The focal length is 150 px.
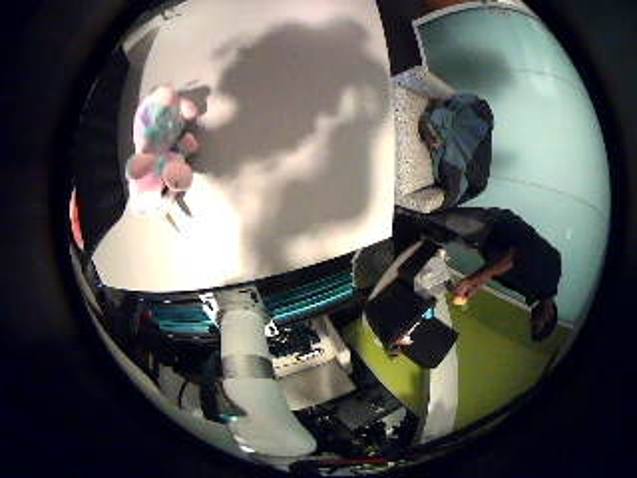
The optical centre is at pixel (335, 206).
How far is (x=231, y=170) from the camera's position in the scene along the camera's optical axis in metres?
0.174

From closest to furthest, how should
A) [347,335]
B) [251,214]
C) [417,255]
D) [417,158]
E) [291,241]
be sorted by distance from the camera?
1. [251,214]
2. [291,241]
3. [417,158]
4. [417,255]
5. [347,335]

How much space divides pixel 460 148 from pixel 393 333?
4.041 feet

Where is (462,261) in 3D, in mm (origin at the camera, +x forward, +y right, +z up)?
(1600, 1763, -823)

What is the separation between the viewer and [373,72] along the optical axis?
0.782 ft

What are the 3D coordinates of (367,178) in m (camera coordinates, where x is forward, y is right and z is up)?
(0.284, 0.059, 0.048)

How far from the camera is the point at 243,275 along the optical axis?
0.208 metres

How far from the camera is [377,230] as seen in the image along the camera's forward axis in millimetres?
328

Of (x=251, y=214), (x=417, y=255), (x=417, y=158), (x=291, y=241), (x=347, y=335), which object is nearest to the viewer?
(x=251, y=214)

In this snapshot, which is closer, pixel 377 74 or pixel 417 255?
pixel 377 74

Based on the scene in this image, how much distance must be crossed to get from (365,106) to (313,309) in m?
0.492

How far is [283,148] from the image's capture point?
0.202m

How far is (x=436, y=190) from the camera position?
873mm

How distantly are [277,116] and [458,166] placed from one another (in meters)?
1.150

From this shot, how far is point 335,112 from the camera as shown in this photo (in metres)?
0.225

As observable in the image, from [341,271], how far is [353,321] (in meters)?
1.874

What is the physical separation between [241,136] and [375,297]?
1.046 meters

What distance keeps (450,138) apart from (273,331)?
53.76 inches

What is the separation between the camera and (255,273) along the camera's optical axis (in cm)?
21.8

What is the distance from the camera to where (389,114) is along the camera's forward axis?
0.910ft

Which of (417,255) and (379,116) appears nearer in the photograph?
(379,116)

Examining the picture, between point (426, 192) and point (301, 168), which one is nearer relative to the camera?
point (301, 168)

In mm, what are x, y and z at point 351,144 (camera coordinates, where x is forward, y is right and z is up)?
(252, 25, 103)
